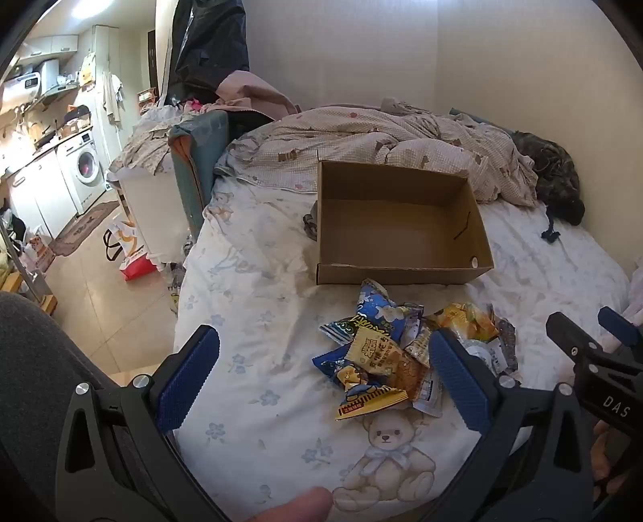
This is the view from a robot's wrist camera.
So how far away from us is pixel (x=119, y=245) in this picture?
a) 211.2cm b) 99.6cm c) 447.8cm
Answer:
b
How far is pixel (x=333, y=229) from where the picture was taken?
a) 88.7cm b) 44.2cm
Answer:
b
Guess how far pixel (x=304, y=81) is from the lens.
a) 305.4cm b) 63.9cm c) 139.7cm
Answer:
c
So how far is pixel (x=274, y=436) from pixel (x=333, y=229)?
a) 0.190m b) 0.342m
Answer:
b
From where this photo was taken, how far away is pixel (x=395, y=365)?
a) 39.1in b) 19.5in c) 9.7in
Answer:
c
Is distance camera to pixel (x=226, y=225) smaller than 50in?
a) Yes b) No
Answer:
a
